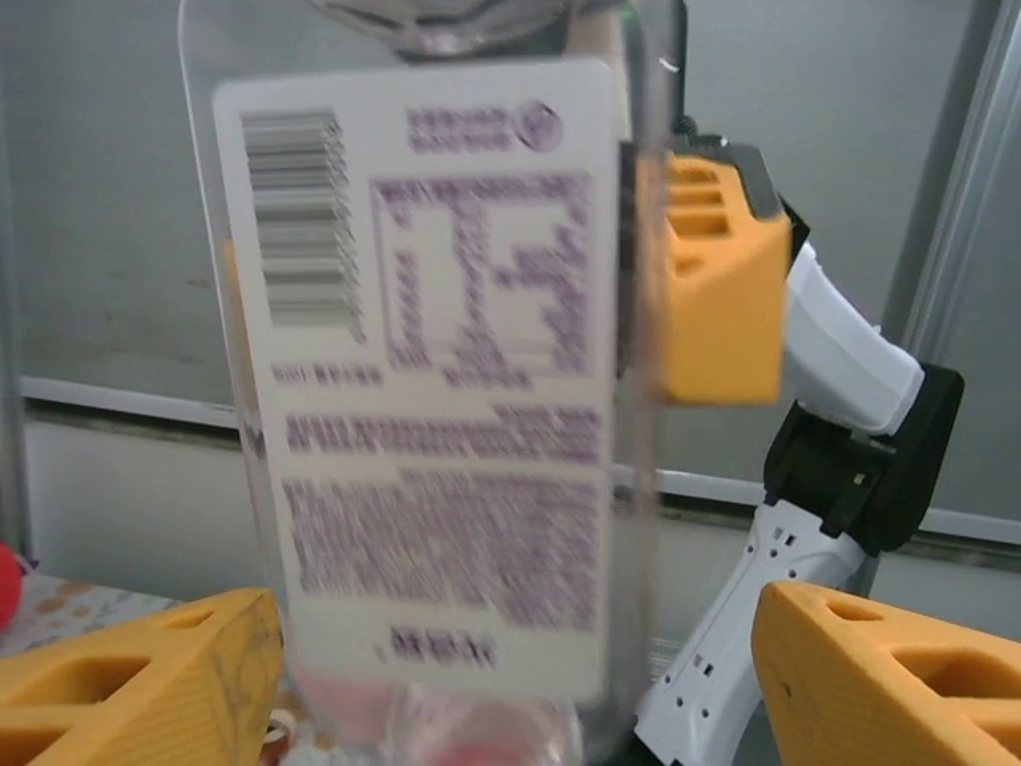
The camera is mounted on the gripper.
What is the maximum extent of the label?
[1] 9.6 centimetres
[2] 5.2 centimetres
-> 1
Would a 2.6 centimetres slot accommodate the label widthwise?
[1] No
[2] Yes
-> 1
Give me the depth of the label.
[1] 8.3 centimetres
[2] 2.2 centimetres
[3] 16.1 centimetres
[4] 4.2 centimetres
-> 1
